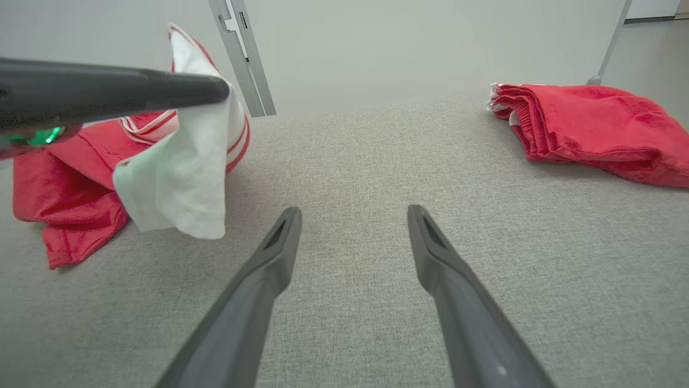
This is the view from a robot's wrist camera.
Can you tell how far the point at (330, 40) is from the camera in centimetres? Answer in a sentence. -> I'd say 67.0 cm.
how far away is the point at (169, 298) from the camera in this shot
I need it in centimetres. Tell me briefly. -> Roughly 18.9 cm from the viewpoint.
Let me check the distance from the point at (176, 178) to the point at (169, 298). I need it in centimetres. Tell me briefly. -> Somewhere around 11.4 cm.
